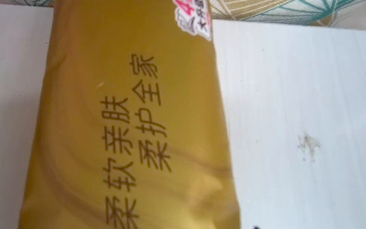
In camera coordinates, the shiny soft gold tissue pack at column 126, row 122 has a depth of 0.086 metres.
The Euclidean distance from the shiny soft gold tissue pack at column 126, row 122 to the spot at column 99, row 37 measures 0.037 metres.
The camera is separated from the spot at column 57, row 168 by 0.080 metres.
